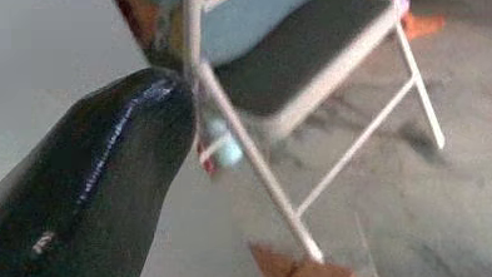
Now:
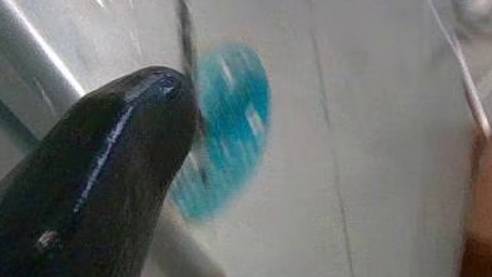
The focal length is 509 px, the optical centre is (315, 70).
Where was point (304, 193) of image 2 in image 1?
out of view
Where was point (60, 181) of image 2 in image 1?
on the gripper
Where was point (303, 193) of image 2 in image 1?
out of view
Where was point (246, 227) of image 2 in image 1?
out of view
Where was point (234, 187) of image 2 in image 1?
out of view
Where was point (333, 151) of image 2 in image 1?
out of view
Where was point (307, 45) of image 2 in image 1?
out of view
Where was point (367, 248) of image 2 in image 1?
out of view
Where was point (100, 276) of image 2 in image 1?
on the gripper
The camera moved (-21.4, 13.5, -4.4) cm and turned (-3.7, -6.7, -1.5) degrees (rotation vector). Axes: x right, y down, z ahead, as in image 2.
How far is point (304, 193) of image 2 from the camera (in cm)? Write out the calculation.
Same point in image 1: out of view, so can't triangulate
Estimated depth: about 28.9 cm
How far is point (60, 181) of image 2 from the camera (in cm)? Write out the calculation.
Same point in image 1: it moves with the camera, so can't triangulate
Estimated depth: about 6.2 cm
